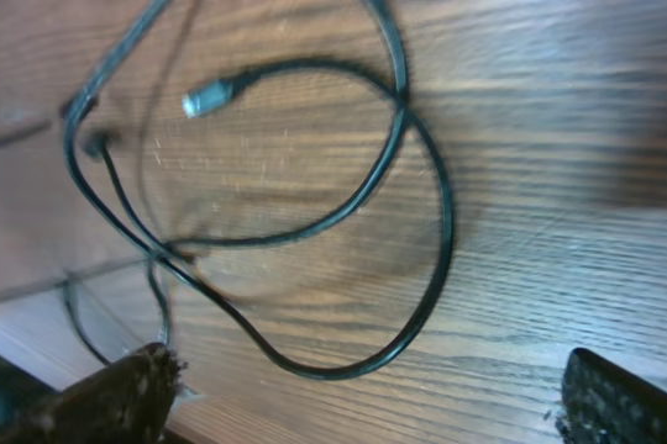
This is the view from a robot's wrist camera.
Prompt: Left or right of the claw is the silver-tipped plug?
Response: left

